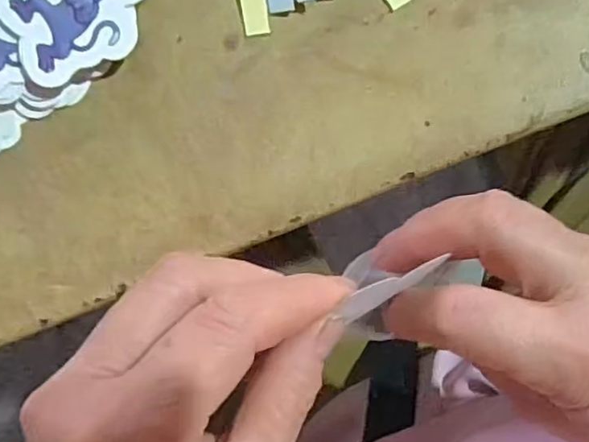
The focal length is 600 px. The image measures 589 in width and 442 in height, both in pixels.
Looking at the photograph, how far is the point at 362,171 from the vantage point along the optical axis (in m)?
0.255

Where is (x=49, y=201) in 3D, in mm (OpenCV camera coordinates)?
(-99, -7, 267)

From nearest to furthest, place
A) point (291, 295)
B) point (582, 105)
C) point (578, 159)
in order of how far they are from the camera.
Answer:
1. point (291, 295)
2. point (582, 105)
3. point (578, 159)

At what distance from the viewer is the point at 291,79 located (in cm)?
25.8

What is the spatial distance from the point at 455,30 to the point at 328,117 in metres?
0.066

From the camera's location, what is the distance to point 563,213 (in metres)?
0.479

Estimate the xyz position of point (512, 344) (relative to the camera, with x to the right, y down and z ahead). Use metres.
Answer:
(0.066, 0.037, 0.172)

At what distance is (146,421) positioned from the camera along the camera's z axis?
0.152 meters

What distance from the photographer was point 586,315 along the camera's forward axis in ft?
0.556

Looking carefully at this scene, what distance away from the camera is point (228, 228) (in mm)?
259

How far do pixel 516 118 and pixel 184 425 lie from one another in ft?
0.597

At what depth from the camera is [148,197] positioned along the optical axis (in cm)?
26.3

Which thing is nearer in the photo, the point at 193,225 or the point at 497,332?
the point at 497,332

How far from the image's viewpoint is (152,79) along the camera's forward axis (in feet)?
0.875

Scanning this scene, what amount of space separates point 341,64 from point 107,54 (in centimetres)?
9.2

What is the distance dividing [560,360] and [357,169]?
0.119 m

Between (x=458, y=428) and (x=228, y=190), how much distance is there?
180mm

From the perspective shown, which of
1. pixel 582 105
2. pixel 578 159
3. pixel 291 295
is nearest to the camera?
pixel 291 295

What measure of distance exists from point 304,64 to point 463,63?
2.66 inches

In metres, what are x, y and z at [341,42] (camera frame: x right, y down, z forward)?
(0.021, -0.075, 0.257)

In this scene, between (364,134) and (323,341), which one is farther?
(364,134)

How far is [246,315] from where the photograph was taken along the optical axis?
16.2 cm

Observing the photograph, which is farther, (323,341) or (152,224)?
(152,224)
